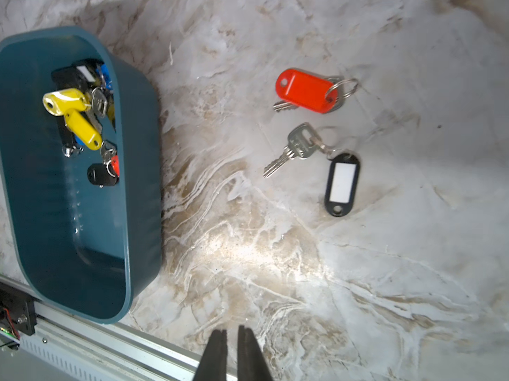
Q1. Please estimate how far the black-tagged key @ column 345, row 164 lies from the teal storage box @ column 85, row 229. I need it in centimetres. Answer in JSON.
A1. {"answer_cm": 31.2}

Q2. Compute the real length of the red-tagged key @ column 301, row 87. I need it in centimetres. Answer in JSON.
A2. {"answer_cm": 4.9}

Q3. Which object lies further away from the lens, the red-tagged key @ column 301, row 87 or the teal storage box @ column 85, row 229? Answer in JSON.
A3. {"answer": "teal storage box"}

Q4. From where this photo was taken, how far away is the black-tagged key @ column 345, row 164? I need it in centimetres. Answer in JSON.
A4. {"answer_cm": 18.4}

